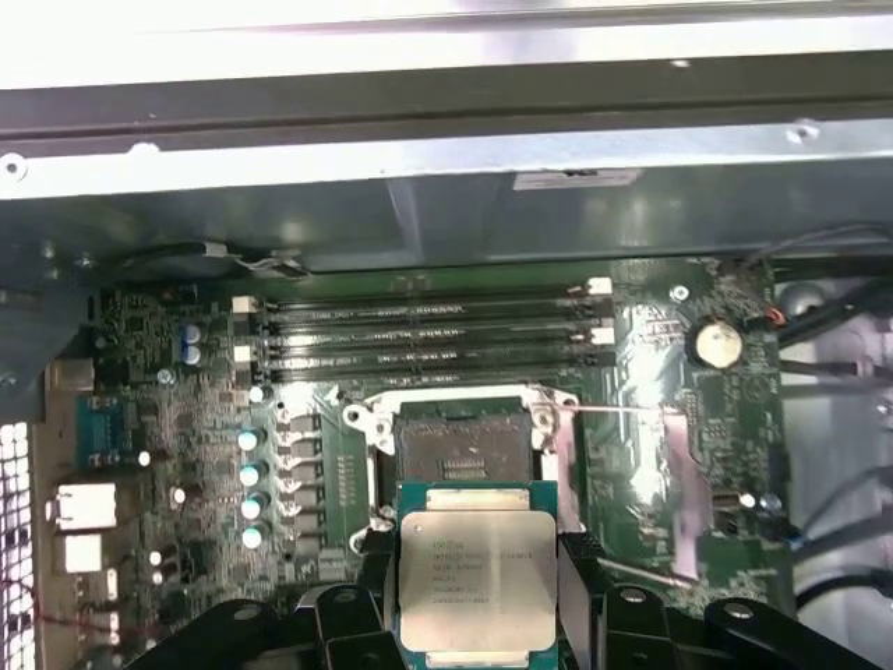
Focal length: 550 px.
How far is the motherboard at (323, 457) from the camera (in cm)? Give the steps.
Real size ≈ 30.6 cm
Edges: (71, 476), (781, 423)
Size in the image = √((781 - 71)² + (476 - 423)²) = 712 px
Depth = focal length · real size / size in the image = 550 · 30.6 / 712 = 23.6 cm
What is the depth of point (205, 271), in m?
0.233
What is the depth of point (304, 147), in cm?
9.6
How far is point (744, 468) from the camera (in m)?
0.245
